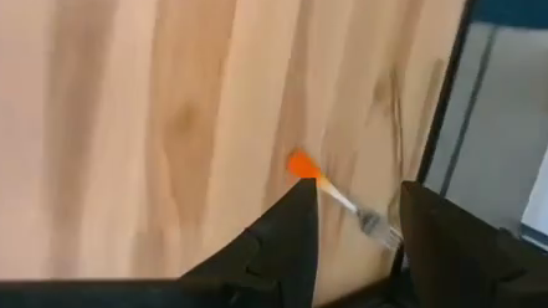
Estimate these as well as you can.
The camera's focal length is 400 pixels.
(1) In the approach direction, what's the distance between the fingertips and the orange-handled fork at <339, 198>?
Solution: 0.201 meters
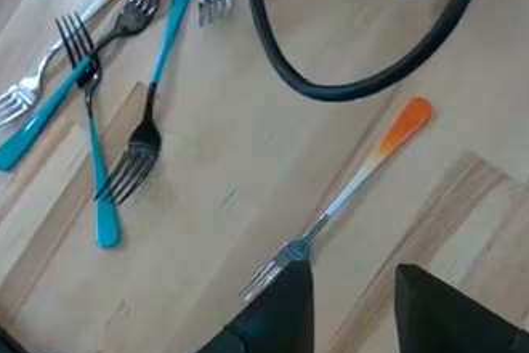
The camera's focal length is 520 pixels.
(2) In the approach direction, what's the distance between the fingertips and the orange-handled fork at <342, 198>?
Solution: 0.219 meters
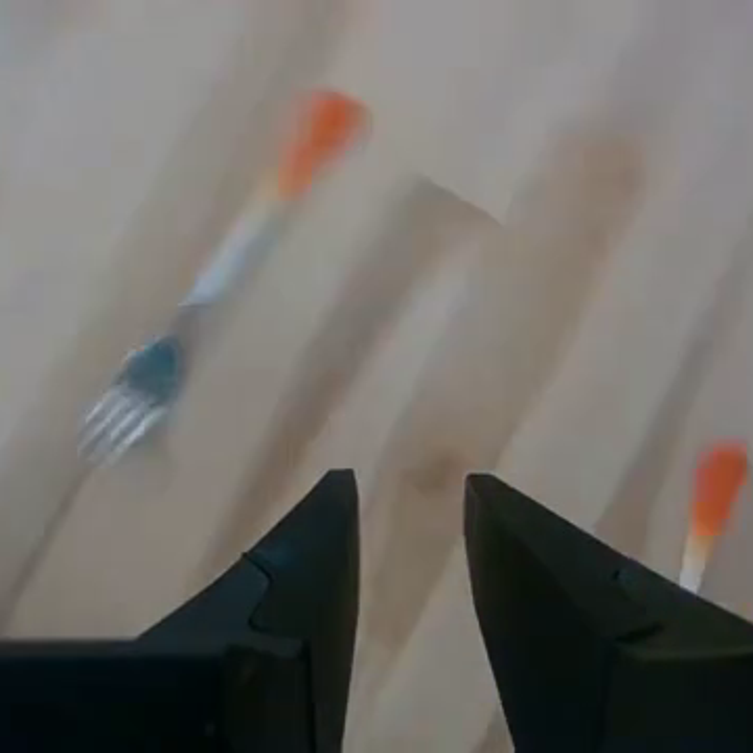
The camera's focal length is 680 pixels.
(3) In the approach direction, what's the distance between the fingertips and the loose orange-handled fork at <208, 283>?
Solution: 0.166 meters
